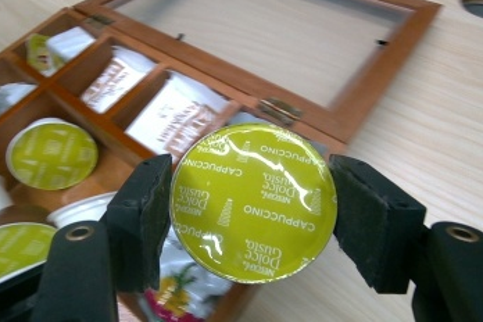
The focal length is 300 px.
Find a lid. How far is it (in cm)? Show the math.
Pixel: (253, 197)
Edges: (171, 203), (335, 203)
Span in pixels = 335 - 171 = 164 px
True span: about 4.5 cm
Distance from the camera = focal length * true span / span in pixels = 300 * 4.5 / 164 = 8.2 cm
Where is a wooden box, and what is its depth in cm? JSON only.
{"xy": [300, 53], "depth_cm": 26.7}
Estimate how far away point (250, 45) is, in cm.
28.0
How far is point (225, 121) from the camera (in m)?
0.175
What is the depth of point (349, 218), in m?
0.081
